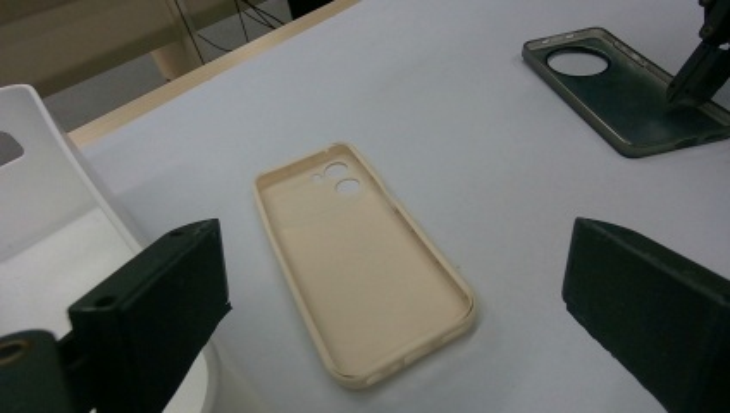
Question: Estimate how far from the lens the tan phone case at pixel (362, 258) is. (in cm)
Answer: 22.4

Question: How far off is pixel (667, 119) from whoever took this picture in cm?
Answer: 27.2

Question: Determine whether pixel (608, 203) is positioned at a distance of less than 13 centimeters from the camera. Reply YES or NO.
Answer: NO

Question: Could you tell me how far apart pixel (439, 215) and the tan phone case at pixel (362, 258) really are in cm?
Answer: 5.9

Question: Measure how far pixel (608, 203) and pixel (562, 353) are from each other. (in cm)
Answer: 10.9

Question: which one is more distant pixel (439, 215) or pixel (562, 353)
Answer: pixel (439, 215)

